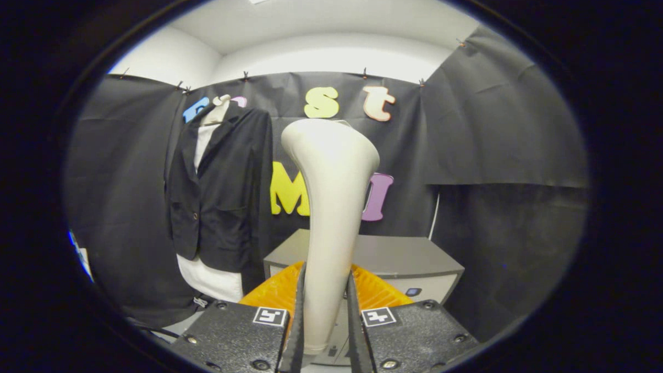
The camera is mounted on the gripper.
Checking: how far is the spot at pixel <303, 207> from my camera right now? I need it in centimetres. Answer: ~87.9 centimetres
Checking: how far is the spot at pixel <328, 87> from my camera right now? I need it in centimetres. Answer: ~85.3 centimetres
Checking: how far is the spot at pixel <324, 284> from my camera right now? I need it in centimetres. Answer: ~10.0 centimetres
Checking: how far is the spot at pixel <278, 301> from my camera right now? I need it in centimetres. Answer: ~7.4 centimetres
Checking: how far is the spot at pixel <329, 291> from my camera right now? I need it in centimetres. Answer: ~9.8 centimetres
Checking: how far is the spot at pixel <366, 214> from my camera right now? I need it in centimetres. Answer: ~88.5 centimetres
